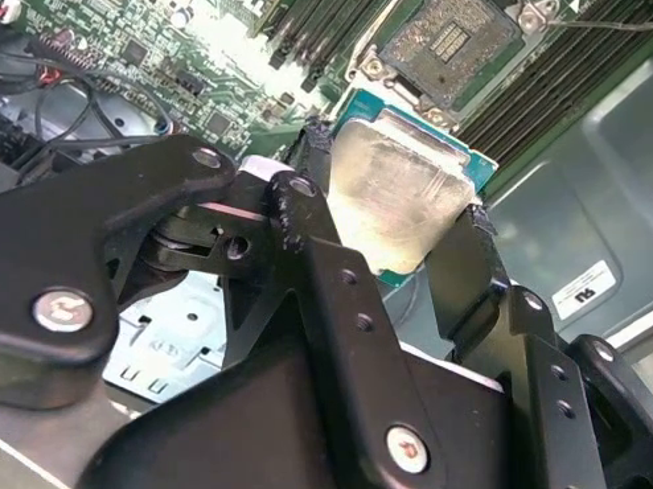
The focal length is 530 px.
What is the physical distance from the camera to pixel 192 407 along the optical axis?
0.209 ft

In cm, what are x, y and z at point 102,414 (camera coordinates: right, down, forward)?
(-2.7, 2.0, 6.5)

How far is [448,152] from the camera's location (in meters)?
0.143

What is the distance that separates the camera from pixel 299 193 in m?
0.112

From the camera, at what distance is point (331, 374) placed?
7.0 centimetres

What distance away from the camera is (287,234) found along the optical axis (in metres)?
0.098

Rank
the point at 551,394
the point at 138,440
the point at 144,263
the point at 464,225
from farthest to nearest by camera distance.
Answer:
the point at 464,225
the point at 144,263
the point at 551,394
the point at 138,440

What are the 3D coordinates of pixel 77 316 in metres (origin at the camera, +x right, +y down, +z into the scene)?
(-0.029, 0.009, 0.064)

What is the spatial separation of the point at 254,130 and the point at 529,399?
262 mm

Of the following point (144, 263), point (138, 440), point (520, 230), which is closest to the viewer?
point (138, 440)

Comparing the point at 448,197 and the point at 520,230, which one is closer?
the point at 448,197

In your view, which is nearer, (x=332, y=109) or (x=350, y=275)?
(x=350, y=275)

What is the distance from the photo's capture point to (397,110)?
14.3 cm

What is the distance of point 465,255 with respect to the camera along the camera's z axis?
0.451 feet

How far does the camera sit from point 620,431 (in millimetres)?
98

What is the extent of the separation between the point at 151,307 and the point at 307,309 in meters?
0.236

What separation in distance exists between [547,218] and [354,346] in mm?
238

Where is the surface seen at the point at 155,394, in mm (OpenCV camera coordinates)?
(-109, 96, 344)

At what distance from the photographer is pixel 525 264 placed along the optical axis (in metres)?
0.275

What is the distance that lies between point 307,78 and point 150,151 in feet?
0.675

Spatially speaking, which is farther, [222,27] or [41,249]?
[222,27]

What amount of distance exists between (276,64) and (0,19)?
0.147m

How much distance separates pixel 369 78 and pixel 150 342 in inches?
7.79
